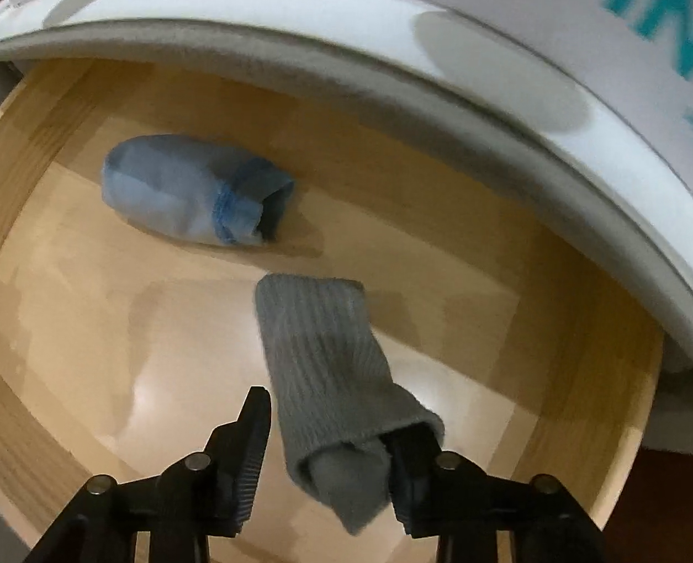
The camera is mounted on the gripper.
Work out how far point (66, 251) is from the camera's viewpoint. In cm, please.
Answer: Roughly 18.4 centimeters.
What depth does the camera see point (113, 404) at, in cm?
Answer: Depth: 16.3 centimeters.
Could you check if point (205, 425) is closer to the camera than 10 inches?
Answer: yep
